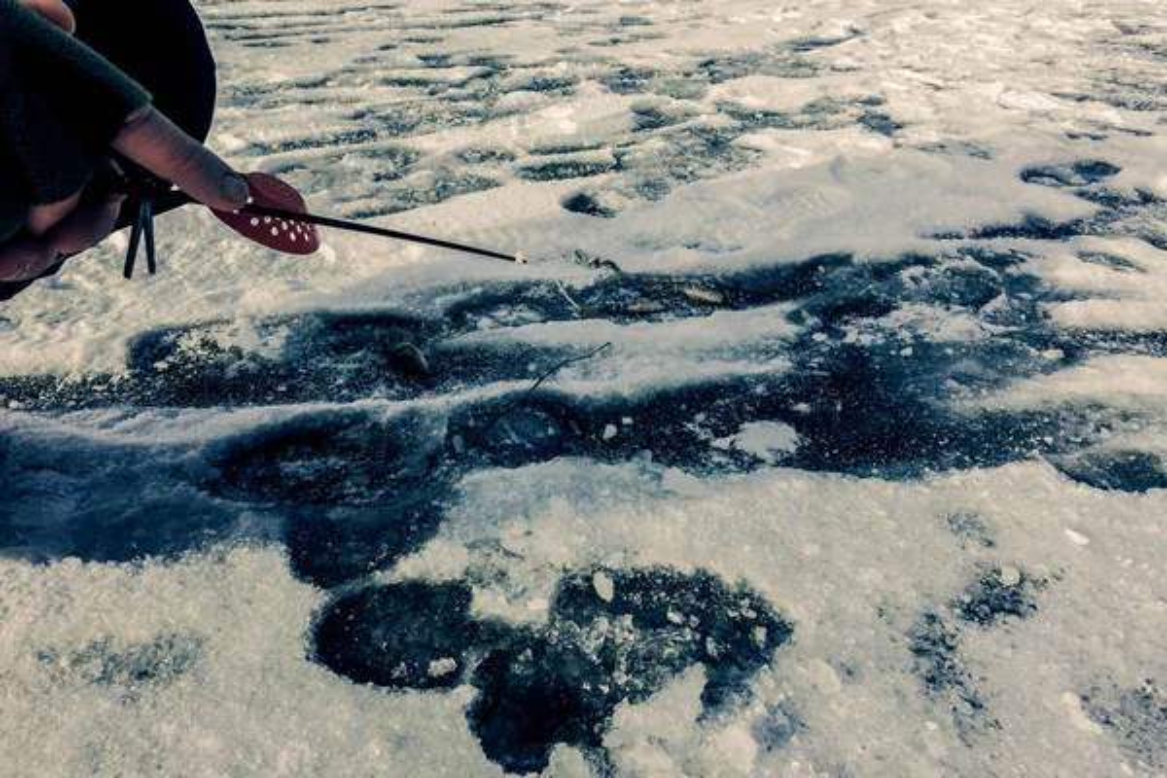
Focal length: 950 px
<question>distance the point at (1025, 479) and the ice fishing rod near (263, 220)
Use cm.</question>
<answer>45.4 cm.</answer>
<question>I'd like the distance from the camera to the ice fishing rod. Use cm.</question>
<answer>53.8 cm.</answer>
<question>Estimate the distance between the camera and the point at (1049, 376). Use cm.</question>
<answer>61.7 cm.</answer>
